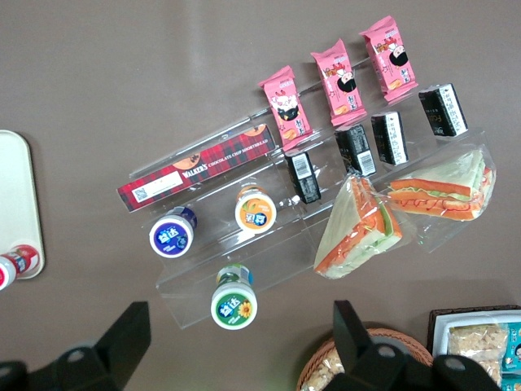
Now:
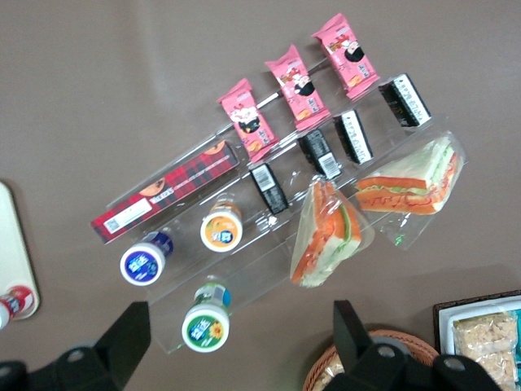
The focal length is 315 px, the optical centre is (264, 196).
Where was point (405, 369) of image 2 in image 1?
on the gripper
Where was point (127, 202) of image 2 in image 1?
[159, 173]
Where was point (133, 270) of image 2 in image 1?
[162, 241]
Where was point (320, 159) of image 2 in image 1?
[358, 155]
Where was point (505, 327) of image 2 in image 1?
[497, 338]
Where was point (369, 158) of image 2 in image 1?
[404, 161]
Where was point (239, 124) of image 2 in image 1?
[278, 110]
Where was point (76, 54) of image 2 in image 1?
[117, 16]
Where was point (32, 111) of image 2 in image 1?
[64, 67]
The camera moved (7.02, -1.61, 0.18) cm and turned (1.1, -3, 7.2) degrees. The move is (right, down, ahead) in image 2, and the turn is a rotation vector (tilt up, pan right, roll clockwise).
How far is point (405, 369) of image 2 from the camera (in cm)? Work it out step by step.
Same point in image 1: it moves with the camera, so can't triangulate
Depth by eye ≈ 9.0 cm
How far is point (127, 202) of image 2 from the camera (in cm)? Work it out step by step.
Same point in image 1: (159, 173)
Lens distortion: small
With the camera's turn undone = (159, 173) rotated by (-1.1, 3, -7.2) degrees = (175, 191)
Disparity in x = 175 − 127 = 48 px
Pixels from centre = 175 − 264 = -89 px
Depth = (focal length × move right − pixels from centre × move ahead) / disparity = (315 × 7.02 − (-89) × 0.18) / 48 = (2211.3 − (-16.02)) / 48 = 2227.32 / 48 = 46.4 cm
